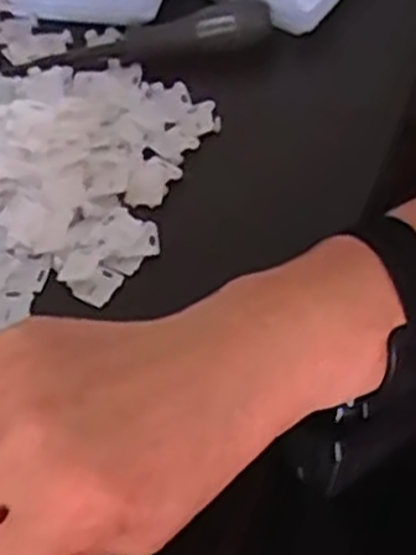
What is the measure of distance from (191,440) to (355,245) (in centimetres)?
10.3

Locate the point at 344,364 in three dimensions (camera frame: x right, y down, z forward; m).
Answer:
(0.049, 0.031, 0.311)

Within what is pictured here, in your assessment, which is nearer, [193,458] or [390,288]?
[193,458]

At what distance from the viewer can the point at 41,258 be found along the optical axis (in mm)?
428

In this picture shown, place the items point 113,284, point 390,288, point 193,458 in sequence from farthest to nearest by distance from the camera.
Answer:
point 113,284 → point 390,288 → point 193,458

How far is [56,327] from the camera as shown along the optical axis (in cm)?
30.1

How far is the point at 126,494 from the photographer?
261mm

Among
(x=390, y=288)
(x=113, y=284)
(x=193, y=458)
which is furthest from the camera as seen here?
(x=113, y=284)

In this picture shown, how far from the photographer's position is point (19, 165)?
44.1 cm

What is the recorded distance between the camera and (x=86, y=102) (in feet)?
1.548

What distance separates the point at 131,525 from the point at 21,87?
0.961ft

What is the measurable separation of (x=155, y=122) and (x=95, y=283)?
0.102 m

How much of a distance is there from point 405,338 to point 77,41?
0.289 metres

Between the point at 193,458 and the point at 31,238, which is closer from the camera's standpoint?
the point at 193,458

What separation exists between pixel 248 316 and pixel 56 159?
17.6 centimetres

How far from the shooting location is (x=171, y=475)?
0.272 metres

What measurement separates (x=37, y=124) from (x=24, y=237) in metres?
0.060

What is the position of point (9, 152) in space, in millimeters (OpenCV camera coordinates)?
(-95, -58, 442)

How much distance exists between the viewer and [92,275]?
41.7 cm

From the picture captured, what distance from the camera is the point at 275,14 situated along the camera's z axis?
0.501 m

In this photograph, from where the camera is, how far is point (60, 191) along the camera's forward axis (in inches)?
17.11

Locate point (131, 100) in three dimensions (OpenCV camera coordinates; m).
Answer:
(-0.038, -0.088, 0.470)
